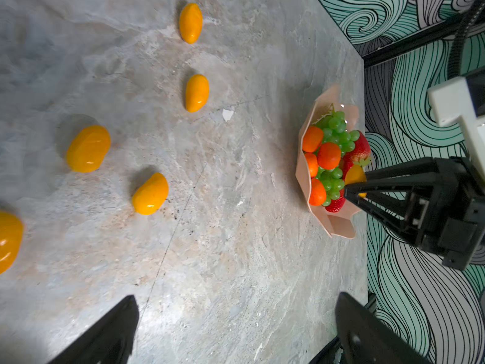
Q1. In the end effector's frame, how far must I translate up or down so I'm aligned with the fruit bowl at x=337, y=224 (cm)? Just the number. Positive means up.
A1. -13.1

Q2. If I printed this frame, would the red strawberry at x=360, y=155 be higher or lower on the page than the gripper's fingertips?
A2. Higher

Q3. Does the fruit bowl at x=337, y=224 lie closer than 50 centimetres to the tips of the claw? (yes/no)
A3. Yes

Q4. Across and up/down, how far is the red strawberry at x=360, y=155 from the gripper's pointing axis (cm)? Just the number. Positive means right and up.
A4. 22.2, -3.9

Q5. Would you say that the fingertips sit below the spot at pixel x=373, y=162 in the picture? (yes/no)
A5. Yes

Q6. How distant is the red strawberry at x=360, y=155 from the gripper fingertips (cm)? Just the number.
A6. 36.9

